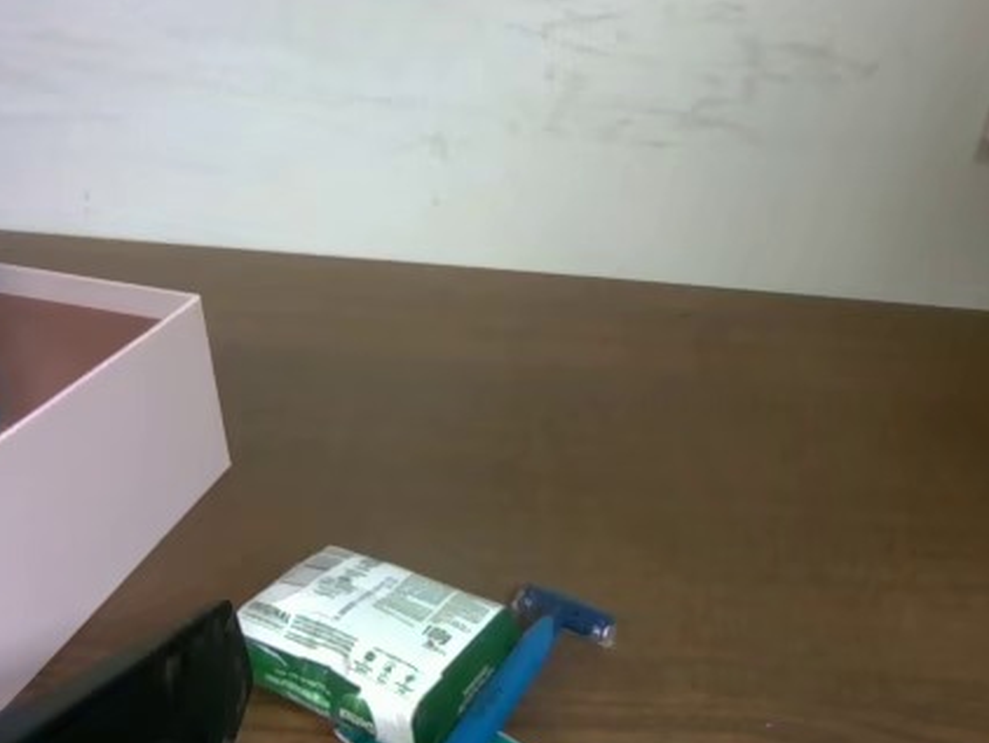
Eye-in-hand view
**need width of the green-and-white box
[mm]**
about 53 mm

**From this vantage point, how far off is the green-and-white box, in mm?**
about 248 mm

